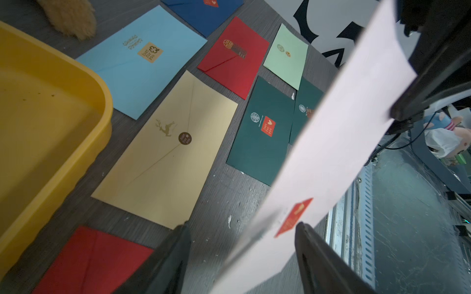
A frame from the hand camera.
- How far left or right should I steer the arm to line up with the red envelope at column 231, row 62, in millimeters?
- I need to move sideways to line up with the red envelope at column 231, row 62, and the move is 16 mm to the left.
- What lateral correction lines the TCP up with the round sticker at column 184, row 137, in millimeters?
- Measured sideways from the fingers, the position of the round sticker at column 184, row 137 is 83 mm to the left.
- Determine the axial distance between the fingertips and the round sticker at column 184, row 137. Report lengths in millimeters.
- The forward distance from the fingertips along the gripper's axis to the round sticker at column 184, row 137 is 165 mm.
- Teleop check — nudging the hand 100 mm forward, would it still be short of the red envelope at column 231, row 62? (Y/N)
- Y
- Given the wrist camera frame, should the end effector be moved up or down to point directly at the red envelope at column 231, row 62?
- To face the red envelope at column 231, row 62 head-on, the arm should shift in its camera frame up.
